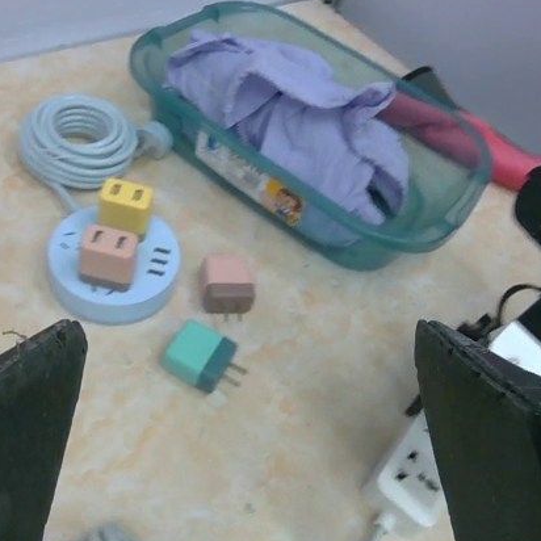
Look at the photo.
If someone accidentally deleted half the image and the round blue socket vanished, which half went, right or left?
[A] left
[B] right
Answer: [A] left
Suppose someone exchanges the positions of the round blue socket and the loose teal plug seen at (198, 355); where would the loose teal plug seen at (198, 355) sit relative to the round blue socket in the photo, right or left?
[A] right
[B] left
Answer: [B] left
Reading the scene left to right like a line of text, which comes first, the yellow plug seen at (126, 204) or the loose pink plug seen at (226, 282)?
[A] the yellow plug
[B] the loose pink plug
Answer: [A] the yellow plug
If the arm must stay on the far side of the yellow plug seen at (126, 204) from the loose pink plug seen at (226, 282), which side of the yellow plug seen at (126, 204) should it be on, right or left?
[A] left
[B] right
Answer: [A] left
